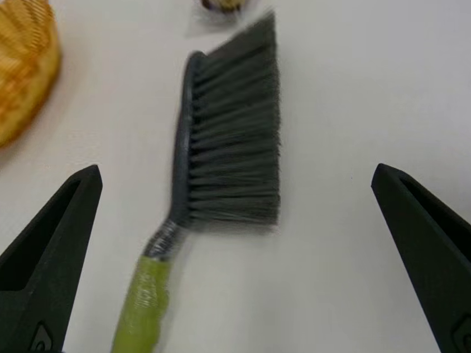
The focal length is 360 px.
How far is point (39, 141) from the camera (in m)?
0.327
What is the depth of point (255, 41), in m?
0.242
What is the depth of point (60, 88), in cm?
33.9
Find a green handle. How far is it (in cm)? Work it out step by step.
Pixel: (145, 300)
Edge pixels: (119, 316), (160, 326)
Size in pixels = sqrt((160 - 119)**2 + (326 - 316)**2) = 42 px
Real size ~ 2.7 cm
Distance from the camera = focal length * real size / size in pixels = 360 * 2.7 / 42 = 23.1 cm
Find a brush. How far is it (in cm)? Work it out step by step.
Pixel: (225, 167)
Edge pixels: (171, 192), (276, 220)
Size in pixels = sqrt((276 - 171)**2 + (220 - 192)**2) = 109 px
Real size ~ 7.1 cm
Distance from the camera = focal length * real size / size in pixels = 360 * 7.1 / 109 = 23.4 cm
